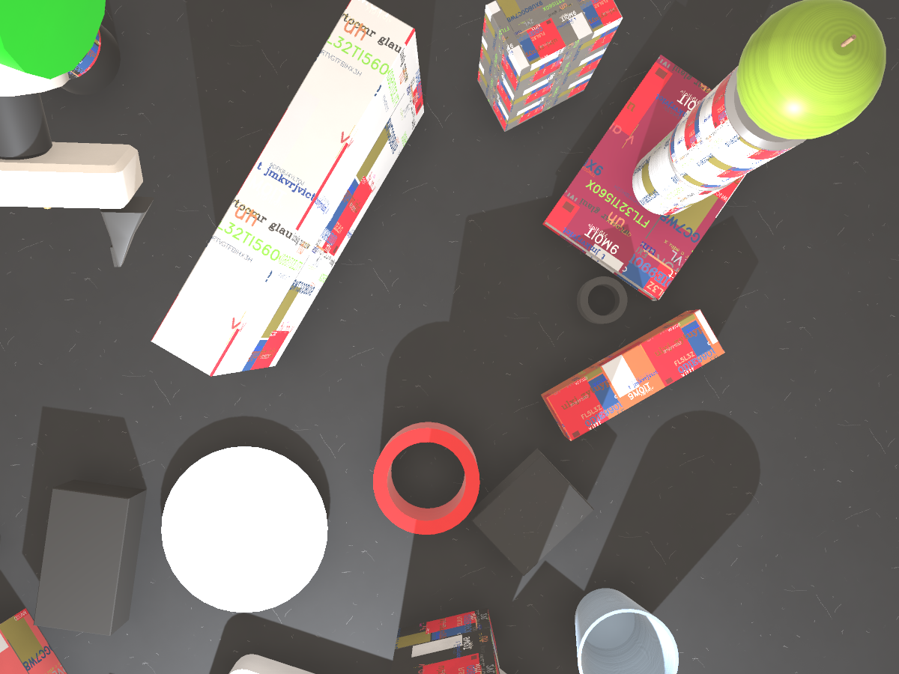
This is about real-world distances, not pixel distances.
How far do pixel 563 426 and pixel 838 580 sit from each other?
13.23 inches

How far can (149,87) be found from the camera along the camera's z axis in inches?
27.97

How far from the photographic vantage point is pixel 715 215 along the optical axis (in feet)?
2.26

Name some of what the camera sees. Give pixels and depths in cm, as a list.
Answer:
- book (610, 198): 68.9 cm

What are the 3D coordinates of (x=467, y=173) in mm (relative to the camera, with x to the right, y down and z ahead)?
(19, -169, 710)

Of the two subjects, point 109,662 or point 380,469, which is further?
point 109,662

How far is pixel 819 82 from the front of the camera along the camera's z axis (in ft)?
1.24

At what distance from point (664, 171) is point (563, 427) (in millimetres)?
255

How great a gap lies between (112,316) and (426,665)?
0.47 meters

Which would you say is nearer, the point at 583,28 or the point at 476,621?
the point at 583,28

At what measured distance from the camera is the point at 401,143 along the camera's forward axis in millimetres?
690

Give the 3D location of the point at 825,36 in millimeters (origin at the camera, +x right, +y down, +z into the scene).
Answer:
(205, -164, 374)

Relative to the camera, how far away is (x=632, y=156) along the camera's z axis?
2.262 ft

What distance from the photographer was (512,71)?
572 millimetres

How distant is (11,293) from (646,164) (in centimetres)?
65.0

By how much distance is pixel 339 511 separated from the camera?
27.95 inches

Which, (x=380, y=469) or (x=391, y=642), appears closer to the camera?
(x=380, y=469)

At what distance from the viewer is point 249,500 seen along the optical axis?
2.316 ft
